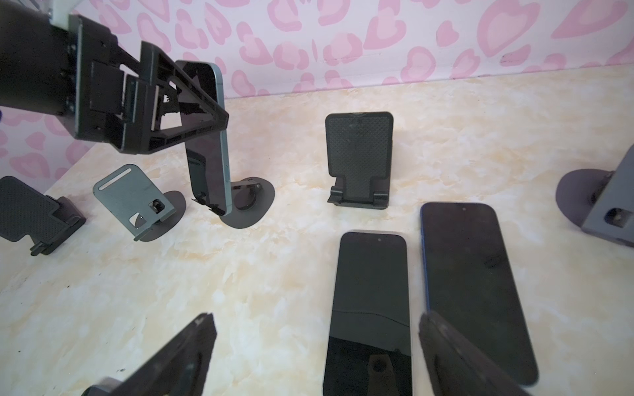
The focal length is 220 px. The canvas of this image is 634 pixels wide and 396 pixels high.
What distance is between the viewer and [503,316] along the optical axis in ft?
0.595

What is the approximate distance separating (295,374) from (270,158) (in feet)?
0.906

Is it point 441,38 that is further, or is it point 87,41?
point 441,38

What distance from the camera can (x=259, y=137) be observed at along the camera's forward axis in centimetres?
40.8

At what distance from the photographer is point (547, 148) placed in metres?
0.269

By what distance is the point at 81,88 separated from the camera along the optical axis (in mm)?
128

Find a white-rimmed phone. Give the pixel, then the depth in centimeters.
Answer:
(372, 274), 22.1 centimeters

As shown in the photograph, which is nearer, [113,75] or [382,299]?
[113,75]

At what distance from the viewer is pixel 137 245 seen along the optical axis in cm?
32.5

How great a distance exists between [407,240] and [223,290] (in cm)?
21.5

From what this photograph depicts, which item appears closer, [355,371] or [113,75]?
[113,75]

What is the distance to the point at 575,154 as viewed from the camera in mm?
256

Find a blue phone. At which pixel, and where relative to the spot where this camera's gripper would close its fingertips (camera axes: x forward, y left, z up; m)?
(473, 274), offset (0.108, -0.145, -0.014)

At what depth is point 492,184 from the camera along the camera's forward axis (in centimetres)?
25.7

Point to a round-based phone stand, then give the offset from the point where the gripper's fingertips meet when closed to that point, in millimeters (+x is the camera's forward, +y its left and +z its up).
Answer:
[248, 205], offset (220, 93, 41)

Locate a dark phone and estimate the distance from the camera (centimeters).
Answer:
(209, 144), 23.1 centimeters

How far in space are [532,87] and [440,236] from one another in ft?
0.957

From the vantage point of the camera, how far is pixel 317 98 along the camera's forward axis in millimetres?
439

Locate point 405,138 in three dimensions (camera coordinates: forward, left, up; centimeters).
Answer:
(32.7, -13.3, 8.3)

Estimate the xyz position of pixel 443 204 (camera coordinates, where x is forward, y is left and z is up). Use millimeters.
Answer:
(246, -142, -6)

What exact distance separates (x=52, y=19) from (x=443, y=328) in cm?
25.2
